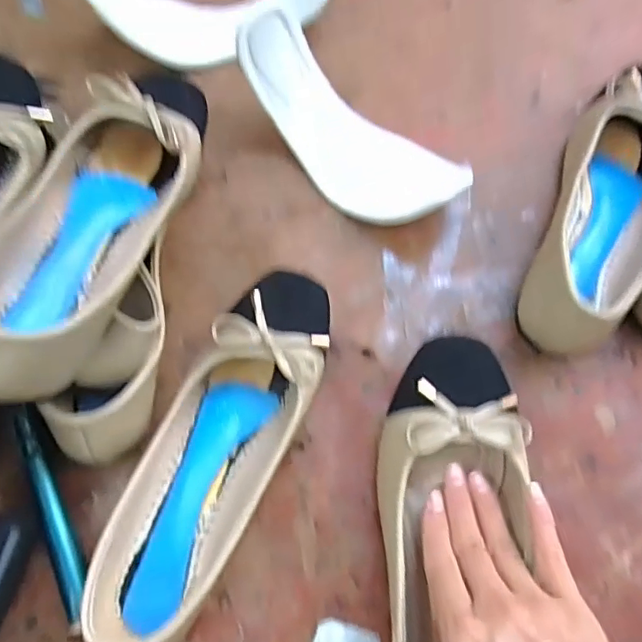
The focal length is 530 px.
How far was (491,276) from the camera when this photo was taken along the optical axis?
15.31 inches

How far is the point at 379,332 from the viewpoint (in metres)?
0.380

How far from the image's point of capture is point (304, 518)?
13.45 inches

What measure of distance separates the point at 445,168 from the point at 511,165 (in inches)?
2.81

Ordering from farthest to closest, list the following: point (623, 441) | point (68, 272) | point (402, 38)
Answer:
point (402, 38) > point (623, 441) > point (68, 272)

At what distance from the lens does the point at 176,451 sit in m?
0.350

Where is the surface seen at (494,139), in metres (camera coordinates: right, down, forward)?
(0.140, -0.146, 0.428)

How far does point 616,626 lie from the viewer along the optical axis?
0.316m

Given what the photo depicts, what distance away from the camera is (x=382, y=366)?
0.373 metres

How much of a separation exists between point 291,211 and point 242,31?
0.127 metres

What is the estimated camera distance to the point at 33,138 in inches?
11.95

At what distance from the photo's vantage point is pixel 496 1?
0.480 meters

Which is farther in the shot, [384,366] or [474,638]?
[384,366]

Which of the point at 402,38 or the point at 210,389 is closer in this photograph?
the point at 210,389

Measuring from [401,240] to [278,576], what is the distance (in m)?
0.245

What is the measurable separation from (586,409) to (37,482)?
0.357 metres

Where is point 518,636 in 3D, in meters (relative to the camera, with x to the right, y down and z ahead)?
(0.090, 0.143, 0.242)

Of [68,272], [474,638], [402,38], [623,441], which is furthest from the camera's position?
[402,38]

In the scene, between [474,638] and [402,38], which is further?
[402,38]

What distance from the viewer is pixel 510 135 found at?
1.403ft

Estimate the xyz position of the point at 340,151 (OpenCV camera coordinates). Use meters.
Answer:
(0.015, -0.131, 0.412)

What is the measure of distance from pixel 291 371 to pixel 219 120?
0.233 metres

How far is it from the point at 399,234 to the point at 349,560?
23.0 cm
